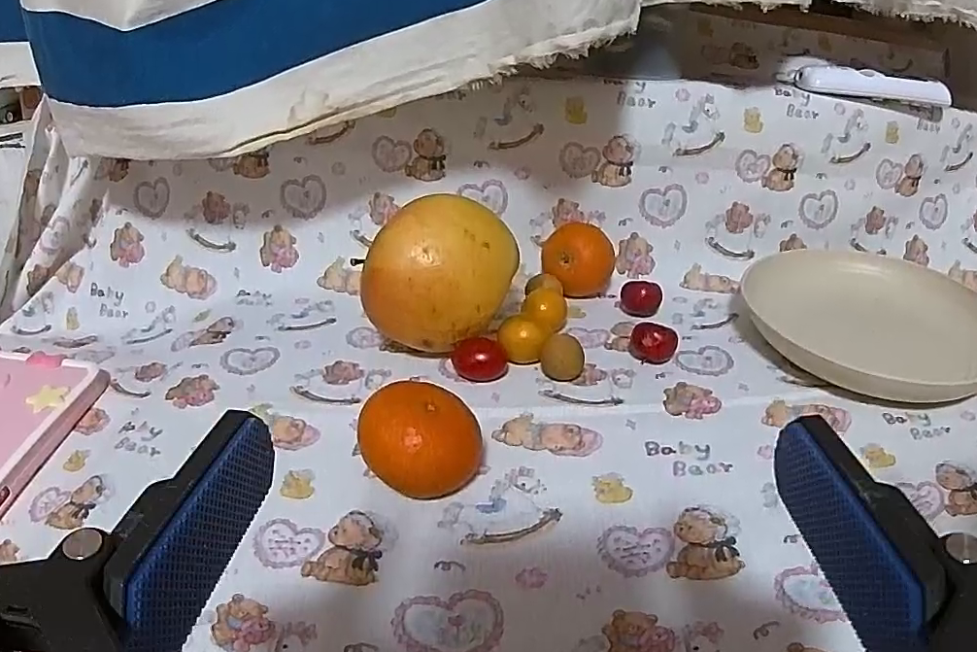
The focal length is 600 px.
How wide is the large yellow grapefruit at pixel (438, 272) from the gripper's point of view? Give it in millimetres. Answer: 75
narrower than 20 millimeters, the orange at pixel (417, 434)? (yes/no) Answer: No
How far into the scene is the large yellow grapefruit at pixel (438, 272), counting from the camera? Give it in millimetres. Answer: 296
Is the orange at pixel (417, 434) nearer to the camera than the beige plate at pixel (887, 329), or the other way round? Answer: orange
